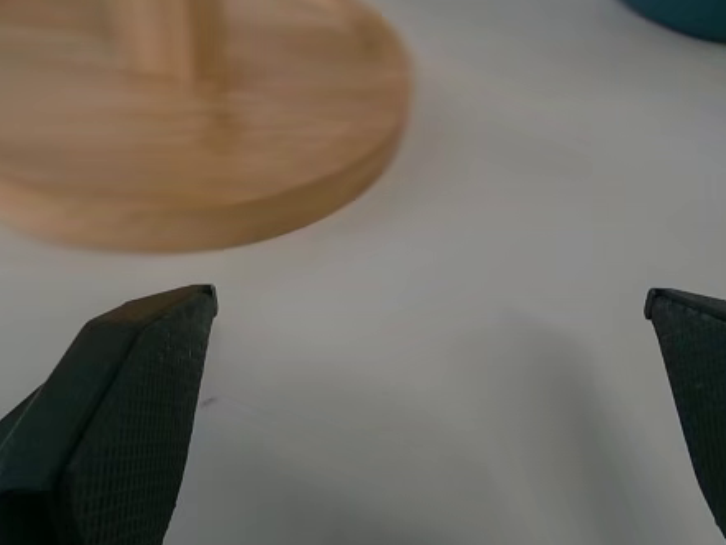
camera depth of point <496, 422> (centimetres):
12.3
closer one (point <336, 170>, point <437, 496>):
point <437, 496>
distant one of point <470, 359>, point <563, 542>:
point <470, 359>
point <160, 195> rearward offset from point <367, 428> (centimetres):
2.3
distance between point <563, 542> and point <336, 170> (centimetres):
9.4
